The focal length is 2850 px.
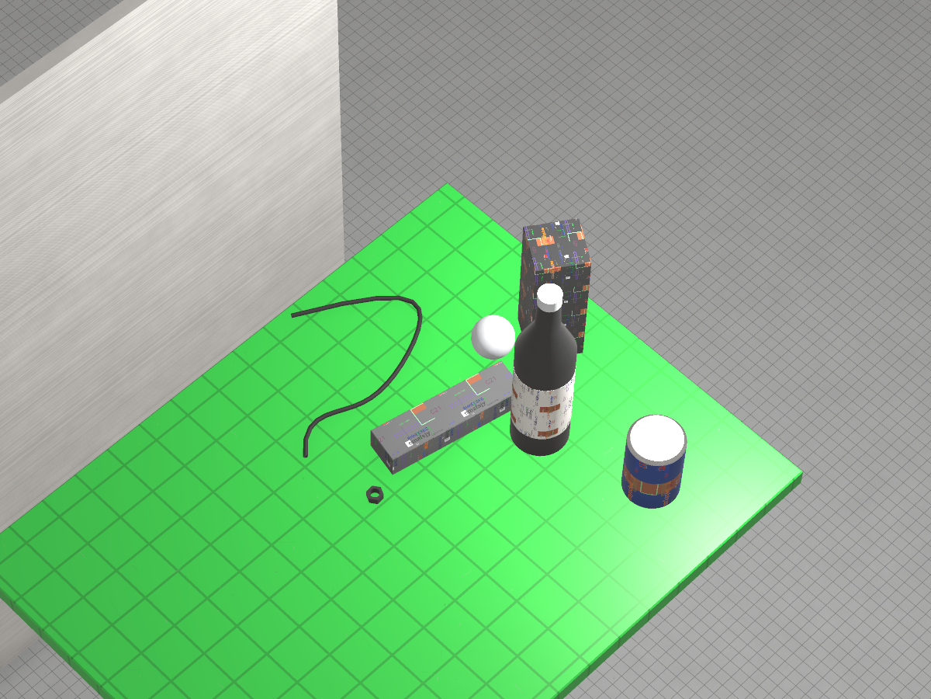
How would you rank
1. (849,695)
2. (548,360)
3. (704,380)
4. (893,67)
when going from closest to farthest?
1. (548,360)
2. (849,695)
3. (704,380)
4. (893,67)

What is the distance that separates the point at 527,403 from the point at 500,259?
319 millimetres

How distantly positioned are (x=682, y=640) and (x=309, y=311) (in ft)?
3.078

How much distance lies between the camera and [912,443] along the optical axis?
4.497 meters

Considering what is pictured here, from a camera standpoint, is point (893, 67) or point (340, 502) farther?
point (893, 67)

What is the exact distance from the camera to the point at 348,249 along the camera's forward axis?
4.686 metres

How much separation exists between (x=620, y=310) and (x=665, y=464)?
1.195 meters

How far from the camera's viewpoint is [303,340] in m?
3.671

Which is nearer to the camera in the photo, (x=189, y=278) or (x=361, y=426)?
(x=361, y=426)

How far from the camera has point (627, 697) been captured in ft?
13.910

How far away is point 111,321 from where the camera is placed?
3844 millimetres

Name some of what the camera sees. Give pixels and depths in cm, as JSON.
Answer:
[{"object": "ball", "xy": [493, 337], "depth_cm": 361.7}, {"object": "bottle", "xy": [543, 378], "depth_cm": 343.4}]

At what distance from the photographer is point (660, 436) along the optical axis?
347.0 cm

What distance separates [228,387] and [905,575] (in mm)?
1257

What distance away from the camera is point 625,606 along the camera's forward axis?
11.364 ft

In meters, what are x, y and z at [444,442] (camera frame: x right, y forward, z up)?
(-0.027, 3.575, -0.116)

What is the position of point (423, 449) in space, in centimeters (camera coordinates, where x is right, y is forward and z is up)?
(-5.3, 355.7, -12.4)

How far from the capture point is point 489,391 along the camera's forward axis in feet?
11.778
